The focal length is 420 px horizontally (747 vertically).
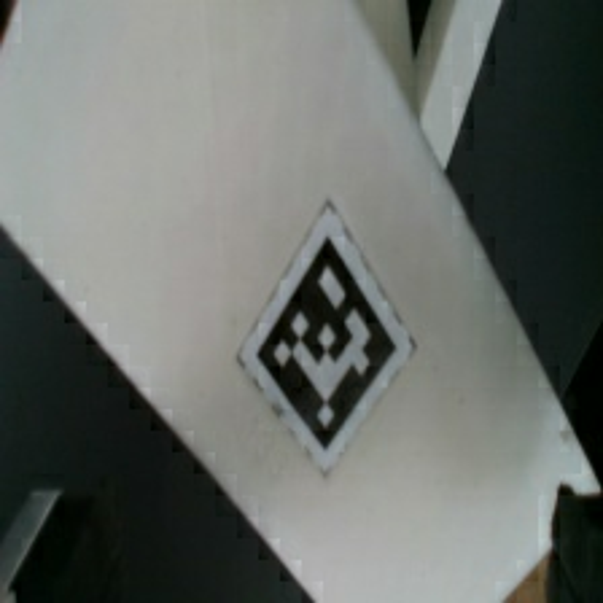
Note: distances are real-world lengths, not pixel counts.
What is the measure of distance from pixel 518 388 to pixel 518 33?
18.7 cm

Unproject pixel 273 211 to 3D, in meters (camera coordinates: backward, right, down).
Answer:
(-0.075, -0.006, -0.008)

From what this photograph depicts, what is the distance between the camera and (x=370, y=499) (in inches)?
3.80

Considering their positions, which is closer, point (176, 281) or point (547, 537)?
point (176, 281)

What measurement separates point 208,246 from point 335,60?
0.094 feet

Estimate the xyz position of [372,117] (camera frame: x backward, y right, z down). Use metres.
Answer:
(-0.070, 0.011, -0.017)

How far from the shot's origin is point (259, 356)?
0.274 feet

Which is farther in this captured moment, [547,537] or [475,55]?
[475,55]

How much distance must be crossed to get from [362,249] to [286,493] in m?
0.037

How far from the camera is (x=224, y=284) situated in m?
0.078

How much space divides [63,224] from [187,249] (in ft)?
0.068

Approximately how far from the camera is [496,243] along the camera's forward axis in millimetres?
270

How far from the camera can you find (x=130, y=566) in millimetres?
352

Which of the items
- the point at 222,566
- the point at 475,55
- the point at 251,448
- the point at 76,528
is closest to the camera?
the point at 76,528

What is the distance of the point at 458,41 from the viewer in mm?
204

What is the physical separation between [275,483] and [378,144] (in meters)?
0.047

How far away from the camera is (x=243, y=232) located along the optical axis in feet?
0.248

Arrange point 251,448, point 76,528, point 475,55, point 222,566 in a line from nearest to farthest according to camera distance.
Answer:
point 76,528 < point 251,448 < point 475,55 < point 222,566

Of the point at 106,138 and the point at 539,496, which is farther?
the point at 539,496

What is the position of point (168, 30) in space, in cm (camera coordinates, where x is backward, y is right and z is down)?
(-6.6, -2.1, -2.3)

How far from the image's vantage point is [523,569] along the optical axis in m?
0.106

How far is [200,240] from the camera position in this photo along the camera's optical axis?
7.6 cm

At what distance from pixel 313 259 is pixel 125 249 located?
1.32 inches
